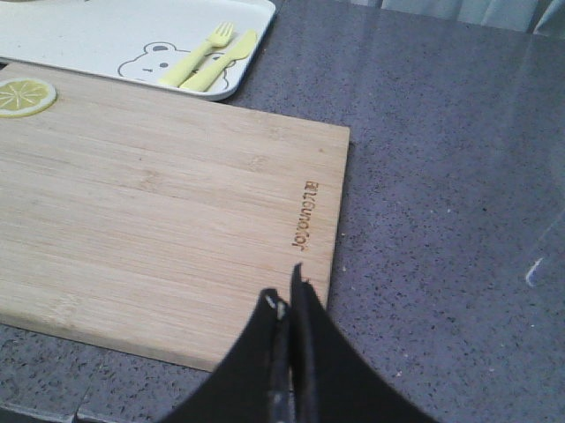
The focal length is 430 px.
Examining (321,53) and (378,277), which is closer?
(378,277)

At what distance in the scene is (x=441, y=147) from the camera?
0.421 metres

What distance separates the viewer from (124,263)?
268 mm

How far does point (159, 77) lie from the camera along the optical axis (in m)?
0.451

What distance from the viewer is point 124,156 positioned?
1.109ft

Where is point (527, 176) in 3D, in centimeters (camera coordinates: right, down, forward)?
(22.7, -2.3, 40.2)

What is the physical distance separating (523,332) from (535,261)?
0.069 metres

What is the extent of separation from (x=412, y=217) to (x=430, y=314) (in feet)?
0.289

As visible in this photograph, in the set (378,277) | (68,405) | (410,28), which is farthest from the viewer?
(410,28)

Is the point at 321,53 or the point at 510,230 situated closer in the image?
the point at 510,230

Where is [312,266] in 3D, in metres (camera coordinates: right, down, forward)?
(0.022, 0.042, 0.281)

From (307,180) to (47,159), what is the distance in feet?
0.644

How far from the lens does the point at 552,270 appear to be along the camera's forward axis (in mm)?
322

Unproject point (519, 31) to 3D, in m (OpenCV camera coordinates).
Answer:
(0.360, -0.256, 0.658)

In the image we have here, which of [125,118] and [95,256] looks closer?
[95,256]

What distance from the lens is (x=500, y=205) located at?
368 mm

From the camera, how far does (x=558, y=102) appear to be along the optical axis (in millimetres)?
511

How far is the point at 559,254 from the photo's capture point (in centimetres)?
33.5

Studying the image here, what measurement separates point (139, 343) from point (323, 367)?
18.6cm

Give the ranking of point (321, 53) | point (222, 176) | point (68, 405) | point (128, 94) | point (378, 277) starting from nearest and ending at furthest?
point (68, 405) < point (378, 277) < point (222, 176) < point (128, 94) < point (321, 53)

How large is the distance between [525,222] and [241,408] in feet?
1.175

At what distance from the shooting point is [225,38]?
1.697 ft

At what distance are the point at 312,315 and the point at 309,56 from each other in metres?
0.480
